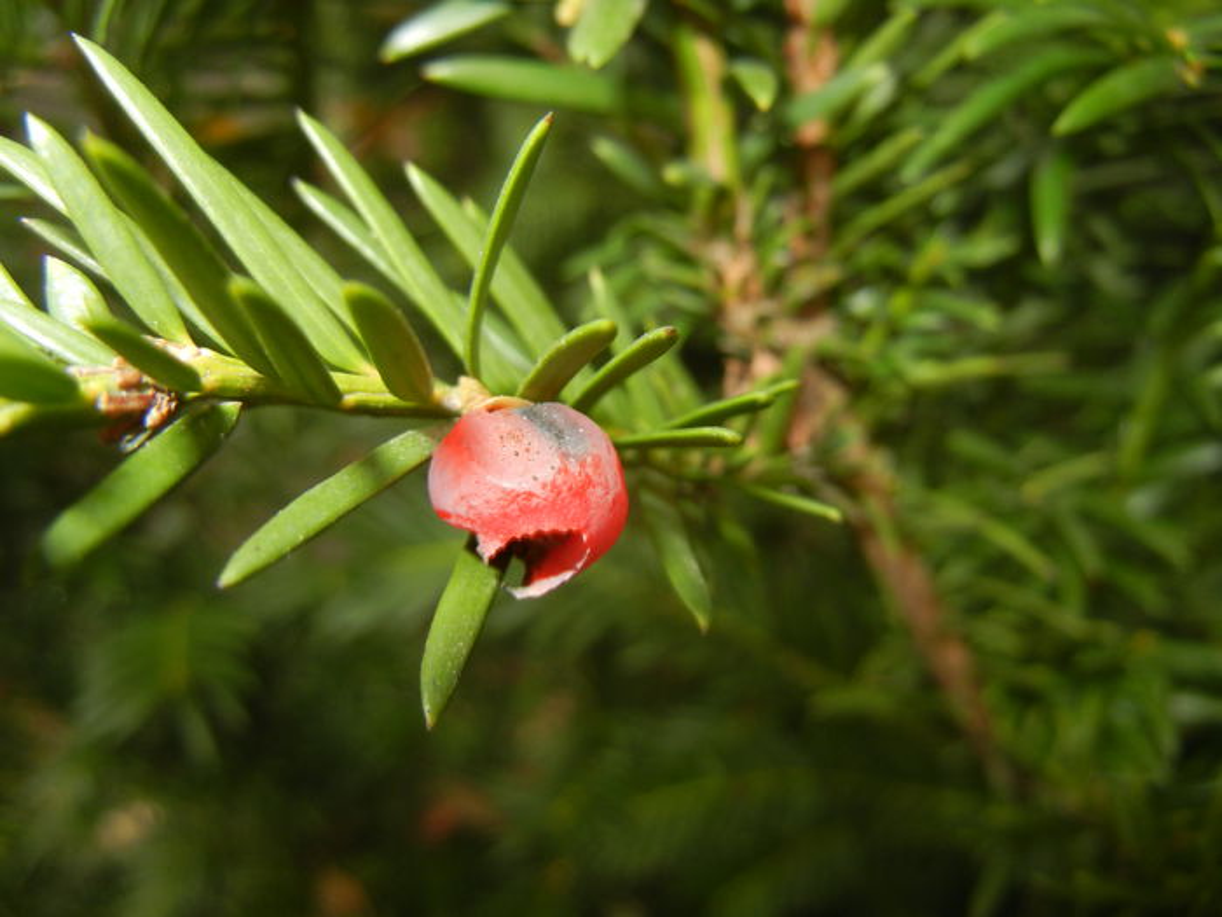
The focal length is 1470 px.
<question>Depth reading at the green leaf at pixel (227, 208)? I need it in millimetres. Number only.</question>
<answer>74</answer>
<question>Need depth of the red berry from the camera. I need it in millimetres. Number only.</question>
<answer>73</answer>
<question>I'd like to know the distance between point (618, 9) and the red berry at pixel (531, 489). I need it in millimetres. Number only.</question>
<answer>36</answer>
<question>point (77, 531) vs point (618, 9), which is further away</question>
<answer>point (618, 9)</answer>
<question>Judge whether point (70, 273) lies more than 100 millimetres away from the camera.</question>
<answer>no</answer>
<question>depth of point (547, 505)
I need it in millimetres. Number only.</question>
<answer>73</answer>
